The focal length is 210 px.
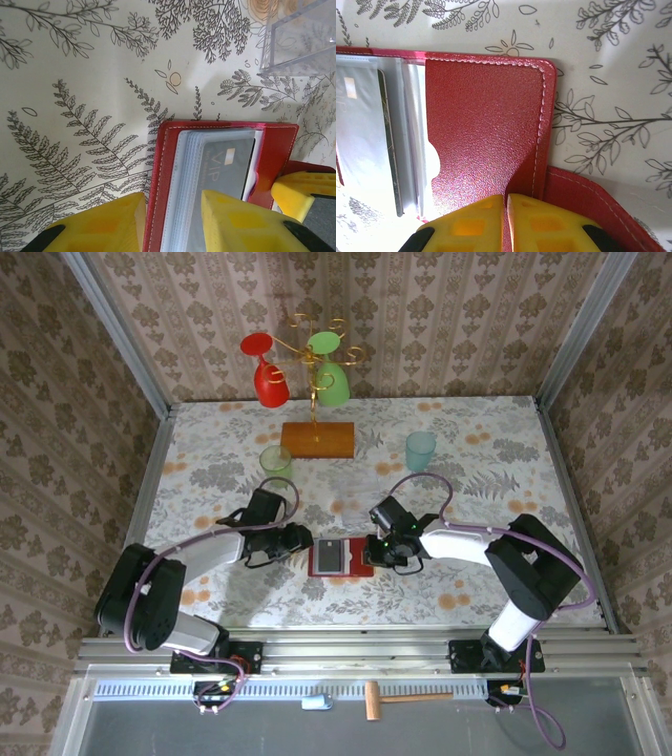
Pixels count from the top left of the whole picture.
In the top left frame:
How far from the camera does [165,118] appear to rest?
0.371ft

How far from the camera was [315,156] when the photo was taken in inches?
10.37

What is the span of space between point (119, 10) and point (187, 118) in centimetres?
6.6

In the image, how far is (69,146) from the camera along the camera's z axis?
0.088 meters

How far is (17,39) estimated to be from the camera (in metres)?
0.070

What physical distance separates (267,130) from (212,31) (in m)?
0.092

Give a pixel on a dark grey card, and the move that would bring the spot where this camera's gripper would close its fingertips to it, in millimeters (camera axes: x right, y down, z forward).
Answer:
(226, 162), offset (35, -10, 40)

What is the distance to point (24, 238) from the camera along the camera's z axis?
0.087m

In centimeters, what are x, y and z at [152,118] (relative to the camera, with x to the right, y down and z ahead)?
(-0.9, -0.4, 10.8)

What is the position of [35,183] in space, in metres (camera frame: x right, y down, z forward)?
(-0.056, 0.024, 0.084)

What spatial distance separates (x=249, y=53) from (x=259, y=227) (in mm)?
115

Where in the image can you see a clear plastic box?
(299, 36)

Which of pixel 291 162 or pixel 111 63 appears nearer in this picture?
pixel 111 63

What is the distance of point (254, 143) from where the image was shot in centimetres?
15.4

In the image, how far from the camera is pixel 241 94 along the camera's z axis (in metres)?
0.145

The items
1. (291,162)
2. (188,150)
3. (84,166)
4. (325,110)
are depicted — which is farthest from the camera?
(325,110)

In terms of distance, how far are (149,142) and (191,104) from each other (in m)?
0.034

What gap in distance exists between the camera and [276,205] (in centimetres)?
22.1

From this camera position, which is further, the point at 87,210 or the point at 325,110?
the point at 325,110
